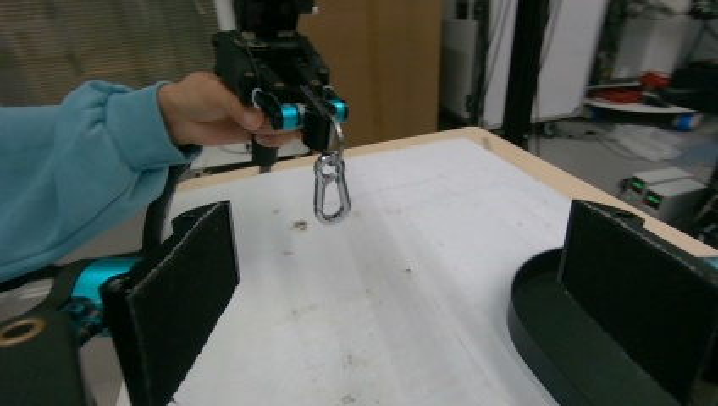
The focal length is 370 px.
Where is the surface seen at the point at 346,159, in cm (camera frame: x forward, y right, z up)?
(62.7, -2.1, 7.2)

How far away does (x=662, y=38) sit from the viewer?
8.037 feet

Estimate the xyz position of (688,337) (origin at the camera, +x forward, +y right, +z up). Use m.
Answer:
(0.060, 0.054, -0.022)

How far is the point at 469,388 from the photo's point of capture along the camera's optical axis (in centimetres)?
26.2

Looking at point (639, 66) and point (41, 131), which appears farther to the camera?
point (639, 66)

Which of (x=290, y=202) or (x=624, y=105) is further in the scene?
(x=624, y=105)

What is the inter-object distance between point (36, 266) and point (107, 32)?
6.571 feet

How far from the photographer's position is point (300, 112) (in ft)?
0.716

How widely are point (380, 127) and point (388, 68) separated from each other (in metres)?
0.327

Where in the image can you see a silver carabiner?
(331, 188)

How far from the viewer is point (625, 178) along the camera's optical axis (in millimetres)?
1907

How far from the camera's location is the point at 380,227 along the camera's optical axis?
0.447 m

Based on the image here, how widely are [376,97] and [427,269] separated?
179.3 cm

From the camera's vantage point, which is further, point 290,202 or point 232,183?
point 232,183

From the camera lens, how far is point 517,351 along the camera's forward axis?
285 millimetres

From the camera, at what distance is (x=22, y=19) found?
1714 millimetres

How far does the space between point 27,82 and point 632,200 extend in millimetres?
2865

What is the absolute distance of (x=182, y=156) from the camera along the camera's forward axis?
0.330m
